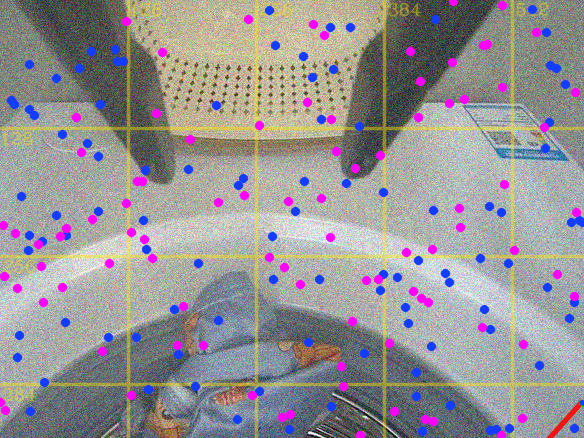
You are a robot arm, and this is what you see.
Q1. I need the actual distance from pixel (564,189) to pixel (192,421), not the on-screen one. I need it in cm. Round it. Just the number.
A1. 37

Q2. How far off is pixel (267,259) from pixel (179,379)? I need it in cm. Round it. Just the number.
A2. 12

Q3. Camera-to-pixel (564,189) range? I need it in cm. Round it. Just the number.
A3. 40

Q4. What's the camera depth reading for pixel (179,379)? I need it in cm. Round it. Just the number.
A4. 25

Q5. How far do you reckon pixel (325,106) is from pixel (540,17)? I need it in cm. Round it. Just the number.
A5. 27

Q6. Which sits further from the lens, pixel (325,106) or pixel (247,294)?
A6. pixel (325,106)

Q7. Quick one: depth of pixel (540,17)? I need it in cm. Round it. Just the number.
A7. 49

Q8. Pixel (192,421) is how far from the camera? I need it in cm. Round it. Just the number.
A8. 24

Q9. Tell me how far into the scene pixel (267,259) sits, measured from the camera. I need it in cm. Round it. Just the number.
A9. 33

